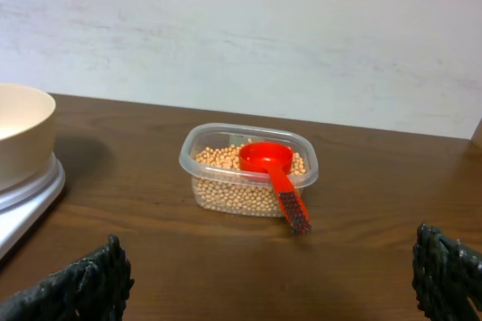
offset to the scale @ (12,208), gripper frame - left 25 centimetres / down 9 centimetres / forward 16 centimetres
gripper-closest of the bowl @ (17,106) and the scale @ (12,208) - the scale
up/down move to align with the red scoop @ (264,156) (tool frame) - down 8 centimetres
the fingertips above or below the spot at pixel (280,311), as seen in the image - above
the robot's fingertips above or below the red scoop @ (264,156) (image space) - below
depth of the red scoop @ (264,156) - 36 centimetres
